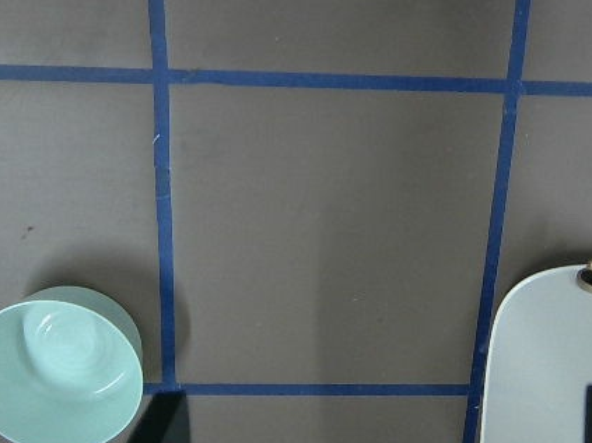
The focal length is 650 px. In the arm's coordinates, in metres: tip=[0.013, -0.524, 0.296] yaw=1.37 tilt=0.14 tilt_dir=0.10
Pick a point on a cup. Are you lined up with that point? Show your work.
Cup: pixel (53, 364)
Spot straight below the gripper: (335, 156)
Gap right in the image ~ -0.211 m
Gap up in the image ~ -0.155 m
Image right, in the arm's axes = (cos(yaw), sin(yaw)) = (cos(1.37), sin(1.37)) = (0.199, 0.980)
Image up, in the arm's axes = (-sin(yaw), cos(yaw)) = (-0.980, 0.199)
Move = gap right * image right + gap up * image up = -0.211 * (0.199, 0.980) + (-0.155) * (-0.980, 0.199) = (0.110, -0.238) m
Goal = tip + move = (0.013, -0.524) + (0.110, -0.238) = (0.123, -0.762) m
Distance to move = sqrt(0.110**2 + (-0.238)**2) = 0.262 m
Lined up (within 0.02 m)? 0.262 >= 0.02, so no
